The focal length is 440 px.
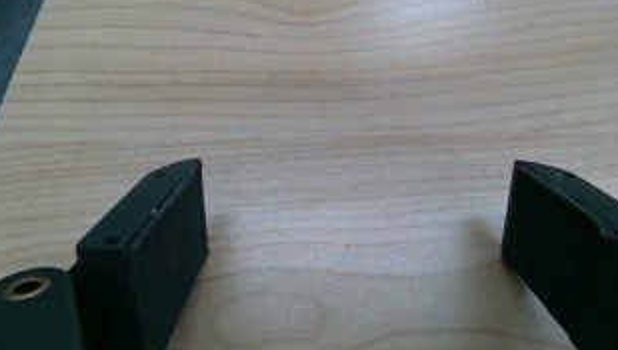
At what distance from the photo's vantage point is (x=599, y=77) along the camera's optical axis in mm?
130

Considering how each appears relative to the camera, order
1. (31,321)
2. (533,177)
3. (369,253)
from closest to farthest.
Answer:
1. (31,321)
2. (533,177)
3. (369,253)

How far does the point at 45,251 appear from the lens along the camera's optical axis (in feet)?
0.36

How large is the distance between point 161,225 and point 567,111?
4.58 inches

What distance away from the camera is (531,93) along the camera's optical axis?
12.8 centimetres

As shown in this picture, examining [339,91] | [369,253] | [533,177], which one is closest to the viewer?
[533,177]

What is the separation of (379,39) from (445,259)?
0.238ft

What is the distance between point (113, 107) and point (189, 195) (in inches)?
2.44

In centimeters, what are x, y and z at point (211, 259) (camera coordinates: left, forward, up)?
(2.4, 10.8, -2.1)

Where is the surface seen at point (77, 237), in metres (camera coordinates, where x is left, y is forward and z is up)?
(0.059, 0.111, -0.016)

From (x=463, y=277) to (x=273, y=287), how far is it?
4.6 cm

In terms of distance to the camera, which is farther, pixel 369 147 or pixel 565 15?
pixel 565 15

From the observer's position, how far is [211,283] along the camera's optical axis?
0.10 metres

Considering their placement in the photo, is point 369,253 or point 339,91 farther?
point 339,91

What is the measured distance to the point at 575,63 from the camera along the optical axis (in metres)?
0.13

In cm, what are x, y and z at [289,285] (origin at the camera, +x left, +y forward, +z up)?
(0.5, 10.4, -2.6)

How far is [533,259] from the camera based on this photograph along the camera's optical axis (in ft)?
0.27

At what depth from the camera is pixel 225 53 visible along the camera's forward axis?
0.448 feet

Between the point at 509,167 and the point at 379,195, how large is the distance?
1.46 inches

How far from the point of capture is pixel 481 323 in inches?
3.91

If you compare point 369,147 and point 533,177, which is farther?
point 369,147

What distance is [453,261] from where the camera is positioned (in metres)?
0.11

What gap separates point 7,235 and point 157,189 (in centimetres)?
6.0
